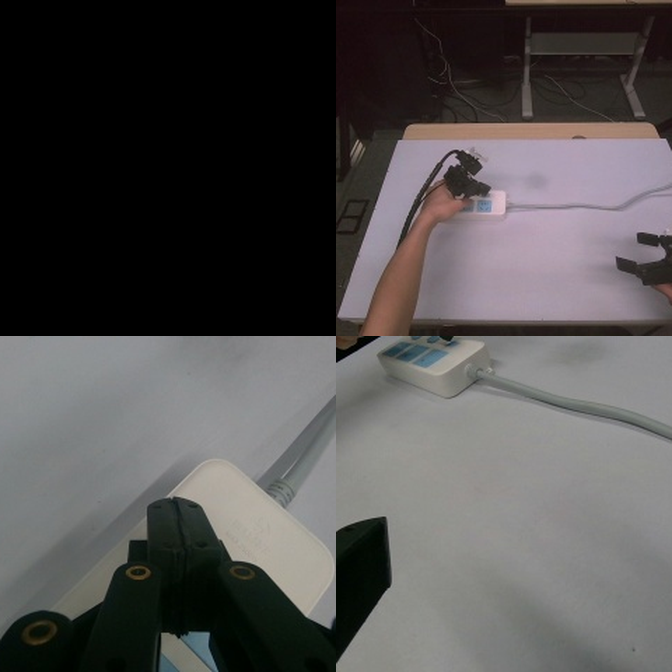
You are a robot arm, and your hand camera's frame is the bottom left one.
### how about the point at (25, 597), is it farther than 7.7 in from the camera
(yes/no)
No

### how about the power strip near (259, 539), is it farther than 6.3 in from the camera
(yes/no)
No

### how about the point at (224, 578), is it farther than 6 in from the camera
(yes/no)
No

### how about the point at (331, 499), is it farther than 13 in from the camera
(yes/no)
No

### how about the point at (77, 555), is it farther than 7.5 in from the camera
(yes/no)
No

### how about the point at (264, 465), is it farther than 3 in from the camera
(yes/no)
Yes

